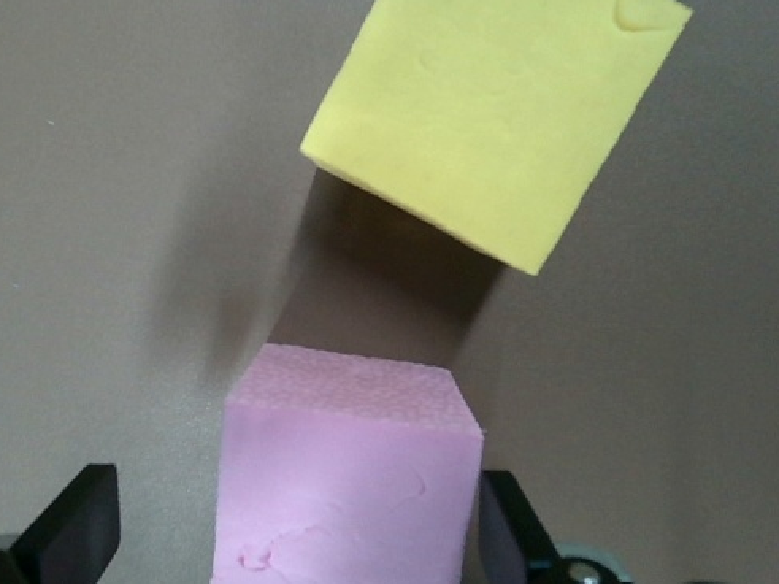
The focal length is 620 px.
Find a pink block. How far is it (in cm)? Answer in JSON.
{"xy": [353, 453], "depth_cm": 14.1}
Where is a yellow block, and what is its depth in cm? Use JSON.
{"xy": [508, 53], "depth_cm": 12.8}
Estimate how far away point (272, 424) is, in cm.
14.1
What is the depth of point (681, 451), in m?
0.198
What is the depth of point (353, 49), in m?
0.129
